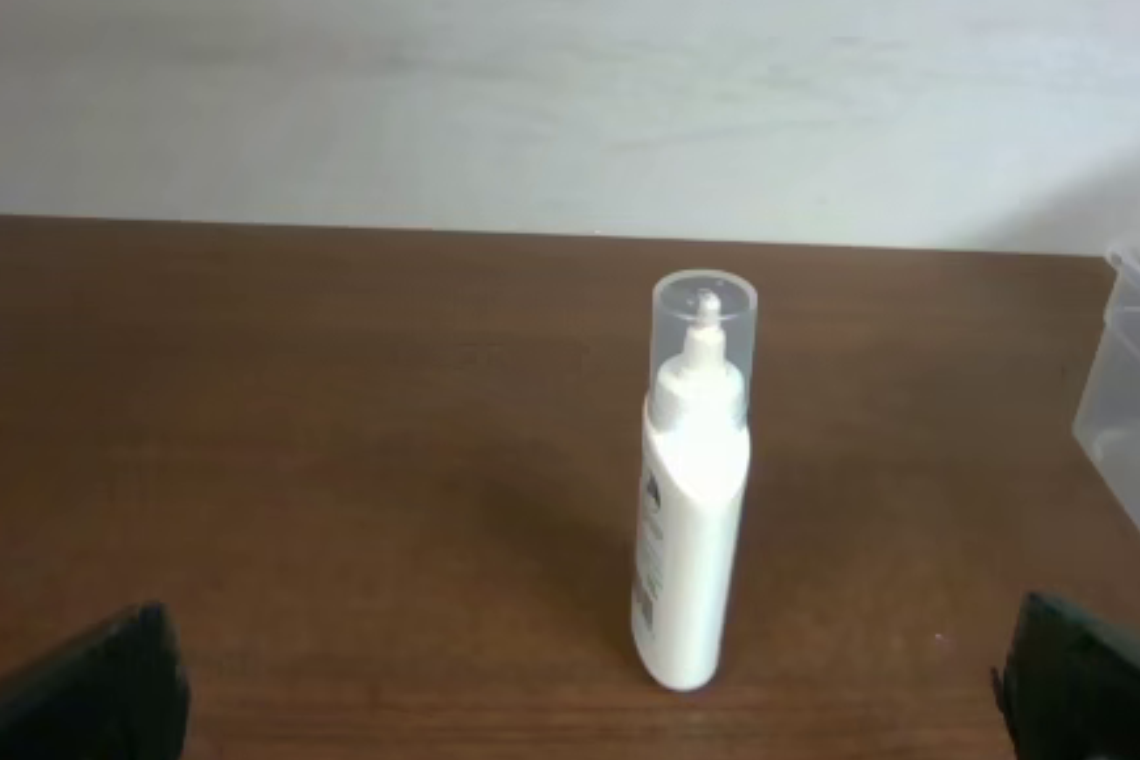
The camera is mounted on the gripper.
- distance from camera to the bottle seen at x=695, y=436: 9.7 inches
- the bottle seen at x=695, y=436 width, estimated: 1.2 inches
